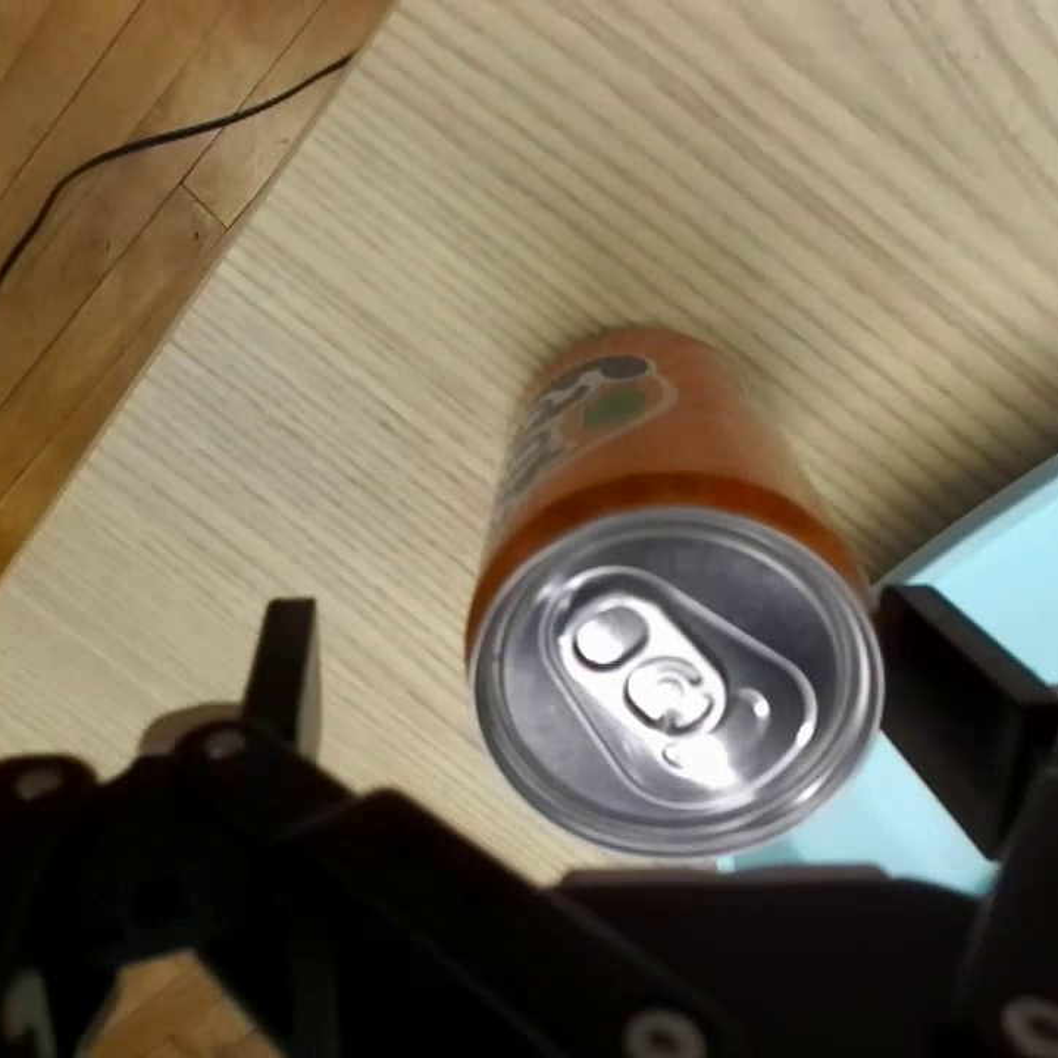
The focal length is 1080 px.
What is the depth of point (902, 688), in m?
0.15
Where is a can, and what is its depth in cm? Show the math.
Position in the image: (670, 637)
Endpoints: (476, 710), (819, 505)
Size in pixels = √((819 − 476)² + (710 − 505)²) = 400 px
Actual size ≈ 5.3 cm
Depth = focal length × actual size ÷ size in pixels = 1080 × 5.3 ÷ 400 = 14.3 cm
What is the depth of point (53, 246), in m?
1.05
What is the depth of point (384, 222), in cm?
22.9
